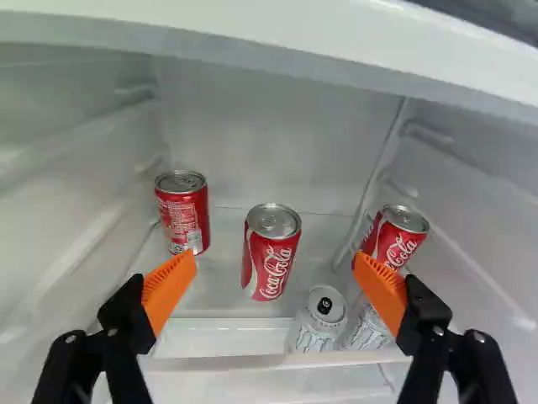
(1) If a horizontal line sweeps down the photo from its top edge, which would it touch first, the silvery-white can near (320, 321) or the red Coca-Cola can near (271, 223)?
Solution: The red Coca-Cola can.
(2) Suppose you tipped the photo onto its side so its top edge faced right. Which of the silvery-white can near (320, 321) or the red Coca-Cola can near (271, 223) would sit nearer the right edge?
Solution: The red Coca-Cola can.
